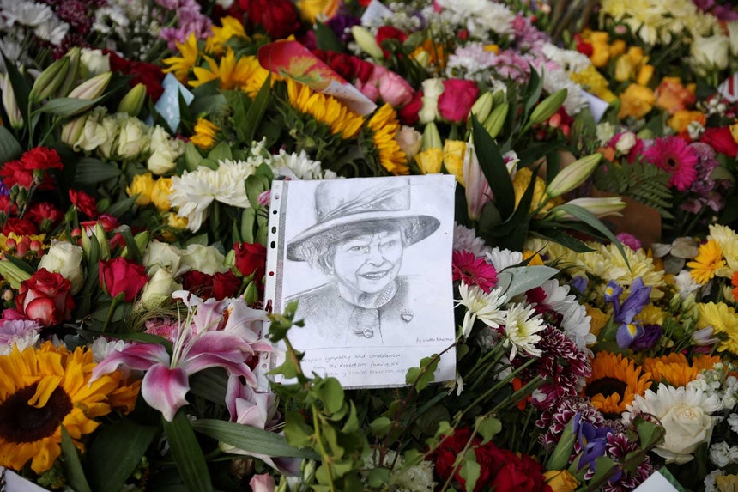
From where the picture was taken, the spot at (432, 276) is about 1.171 m away.
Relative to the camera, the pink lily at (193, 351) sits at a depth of 1.078 m.
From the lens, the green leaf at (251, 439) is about 1.054 m away.
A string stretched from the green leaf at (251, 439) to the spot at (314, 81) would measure 0.582 m.
